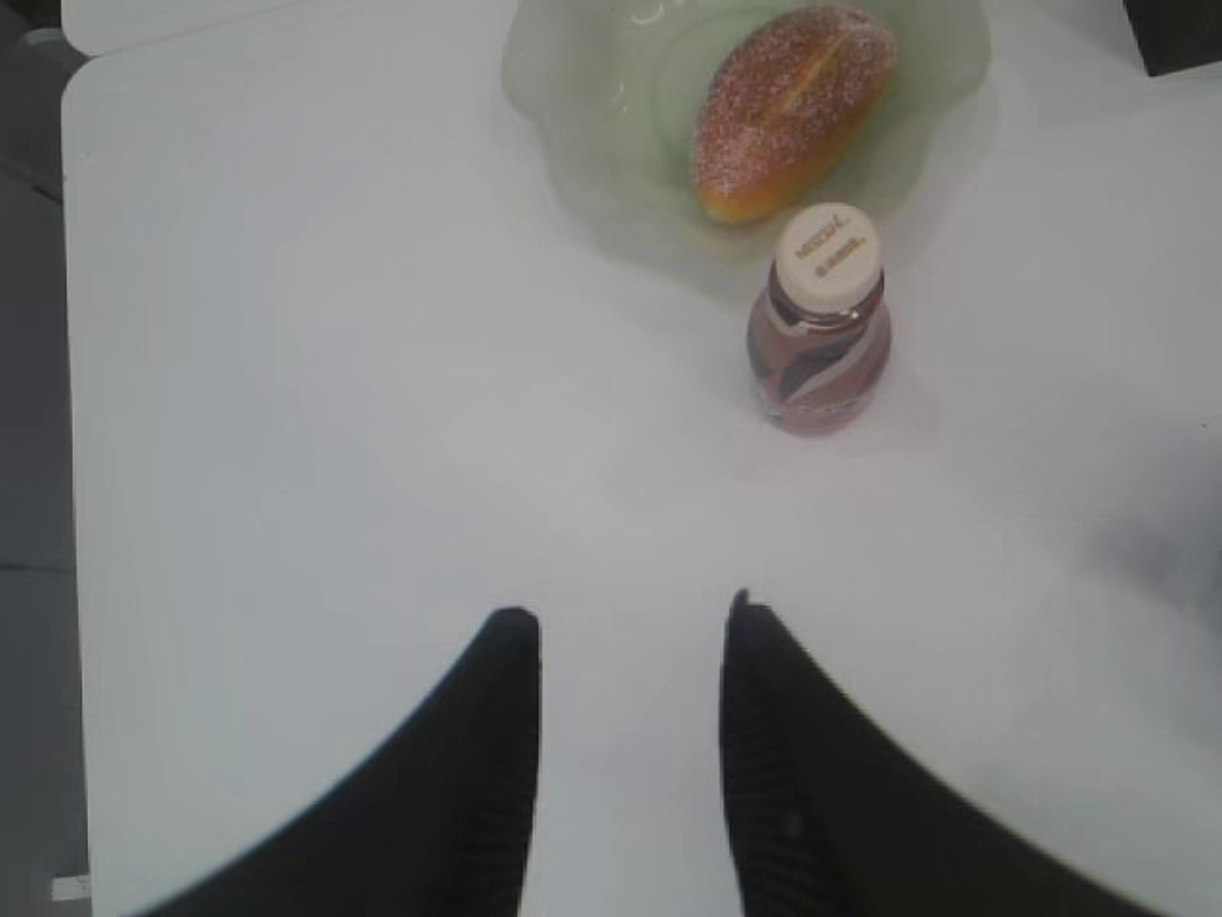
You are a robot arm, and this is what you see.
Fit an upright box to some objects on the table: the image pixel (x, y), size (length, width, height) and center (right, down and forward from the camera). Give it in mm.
- brown jar with white lid: [820, 331], [47, 46, 165], [79, -38, 363] mm

